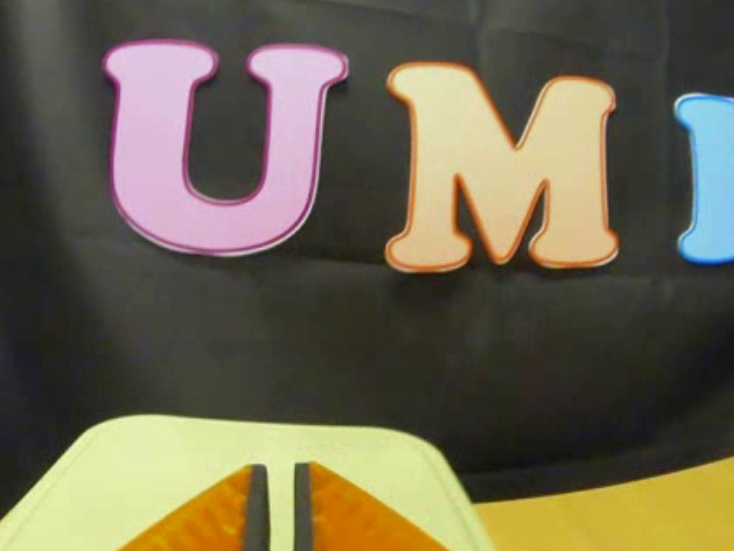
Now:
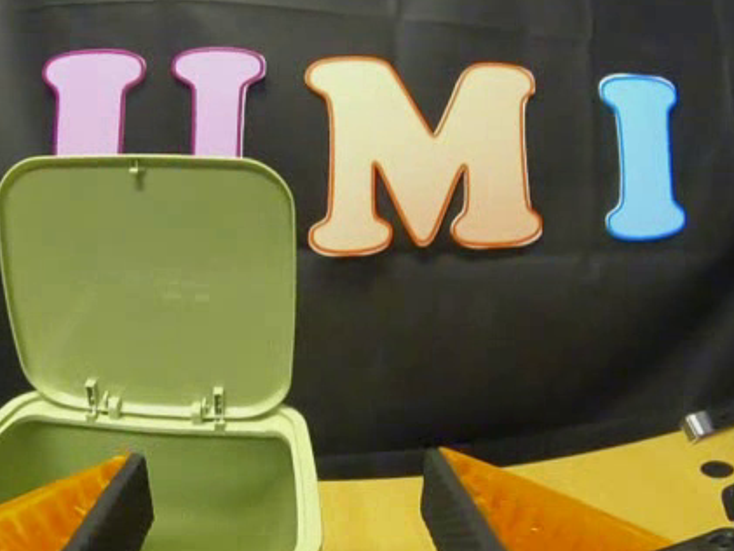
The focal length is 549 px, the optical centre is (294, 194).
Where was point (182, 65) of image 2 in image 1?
[258, 61]
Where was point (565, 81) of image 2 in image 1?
[643, 98]
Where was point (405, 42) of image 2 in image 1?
[487, 50]
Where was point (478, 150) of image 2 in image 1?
[559, 166]
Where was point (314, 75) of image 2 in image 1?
[397, 80]
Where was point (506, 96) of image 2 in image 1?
[587, 111]
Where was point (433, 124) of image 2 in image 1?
[516, 137]
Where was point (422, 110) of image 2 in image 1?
[505, 122]
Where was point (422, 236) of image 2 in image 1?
[501, 253]
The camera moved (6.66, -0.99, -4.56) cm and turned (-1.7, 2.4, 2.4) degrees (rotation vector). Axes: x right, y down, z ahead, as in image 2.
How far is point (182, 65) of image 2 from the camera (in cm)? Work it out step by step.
Same point in image 1: (258, 61)
Lens distortion: too large to triangulate
Depth by eye ≈ 69.1 cm
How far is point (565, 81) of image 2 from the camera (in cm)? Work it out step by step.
Same point in image 1: (643, 98)
Lens distortion: too large to triangulate
Depth by eye ≈ 71.6 cm
